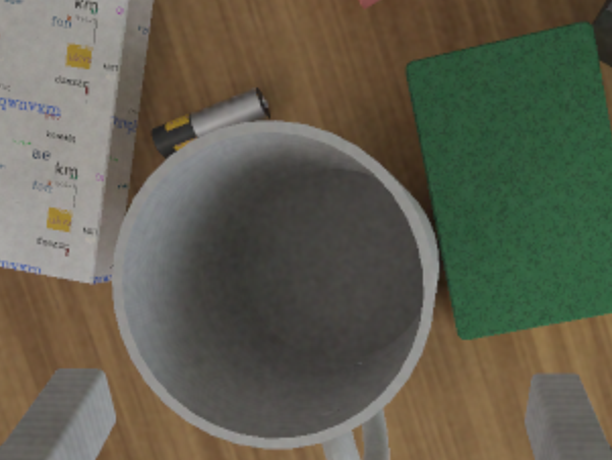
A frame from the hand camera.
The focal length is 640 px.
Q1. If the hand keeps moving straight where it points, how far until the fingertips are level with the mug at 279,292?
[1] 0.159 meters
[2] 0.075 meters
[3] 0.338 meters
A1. 1

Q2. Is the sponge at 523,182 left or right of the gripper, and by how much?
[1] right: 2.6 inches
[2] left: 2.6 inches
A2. 1

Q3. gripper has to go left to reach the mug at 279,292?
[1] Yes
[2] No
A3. 1

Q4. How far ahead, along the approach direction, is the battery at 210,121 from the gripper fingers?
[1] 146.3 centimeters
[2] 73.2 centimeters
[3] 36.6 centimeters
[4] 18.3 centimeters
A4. 4

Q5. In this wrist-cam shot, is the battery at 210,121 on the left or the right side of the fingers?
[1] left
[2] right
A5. 1

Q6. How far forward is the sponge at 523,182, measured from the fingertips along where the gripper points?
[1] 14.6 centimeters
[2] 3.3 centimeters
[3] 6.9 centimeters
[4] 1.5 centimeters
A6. 1

